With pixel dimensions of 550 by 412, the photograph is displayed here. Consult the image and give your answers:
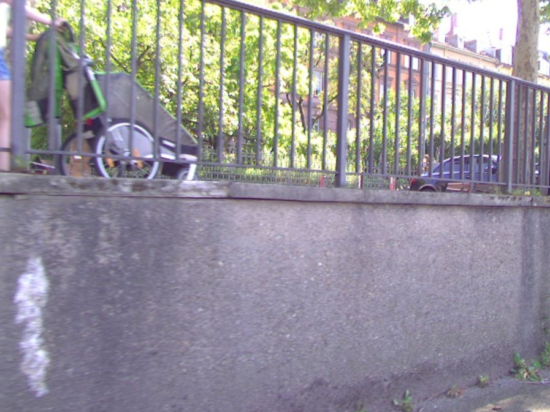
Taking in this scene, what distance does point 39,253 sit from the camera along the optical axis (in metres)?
2.67

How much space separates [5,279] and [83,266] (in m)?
0.33

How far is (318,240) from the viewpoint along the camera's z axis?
144 inches

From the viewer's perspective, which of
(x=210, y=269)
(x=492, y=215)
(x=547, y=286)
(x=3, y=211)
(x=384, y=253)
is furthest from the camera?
(x=547, y=286)

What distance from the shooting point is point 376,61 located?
414 centimetres

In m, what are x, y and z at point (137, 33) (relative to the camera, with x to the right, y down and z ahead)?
(-0.69, -0.84, 3.12)

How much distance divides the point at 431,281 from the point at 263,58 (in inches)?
76.8

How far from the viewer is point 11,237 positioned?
2622 millimetres

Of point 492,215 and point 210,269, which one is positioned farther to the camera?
point 492,215

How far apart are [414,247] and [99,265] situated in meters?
2.24

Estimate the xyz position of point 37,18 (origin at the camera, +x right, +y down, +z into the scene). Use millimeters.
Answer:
(-1192, -910, 3136)

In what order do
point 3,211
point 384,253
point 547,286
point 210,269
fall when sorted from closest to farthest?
point 3,211, point 210,269, point 384,253, point 547,286

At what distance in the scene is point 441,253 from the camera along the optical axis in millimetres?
4335

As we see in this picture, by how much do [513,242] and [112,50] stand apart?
3508 mm

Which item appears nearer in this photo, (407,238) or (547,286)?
(407,238)

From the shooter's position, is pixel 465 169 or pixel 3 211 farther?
pixel 465 169

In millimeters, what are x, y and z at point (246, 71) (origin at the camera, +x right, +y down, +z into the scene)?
(-160, -735, 3473)

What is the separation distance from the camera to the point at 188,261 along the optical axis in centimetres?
313

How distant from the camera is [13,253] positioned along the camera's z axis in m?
2.62

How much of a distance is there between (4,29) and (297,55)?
6.55 ft

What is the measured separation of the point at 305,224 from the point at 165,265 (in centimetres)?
92

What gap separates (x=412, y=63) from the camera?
4.35m

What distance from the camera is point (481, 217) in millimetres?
4652
